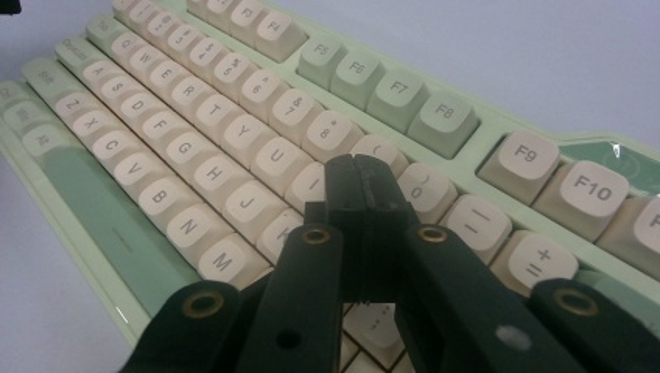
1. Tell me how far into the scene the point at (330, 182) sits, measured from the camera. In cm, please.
8.9 cm.
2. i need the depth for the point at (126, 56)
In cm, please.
15.8 cm.
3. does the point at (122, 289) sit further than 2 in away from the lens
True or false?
True.
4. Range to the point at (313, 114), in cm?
12.5 cm.
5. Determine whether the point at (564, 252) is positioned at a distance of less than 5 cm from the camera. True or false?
False.
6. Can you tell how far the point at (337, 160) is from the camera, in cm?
10.1 cm.
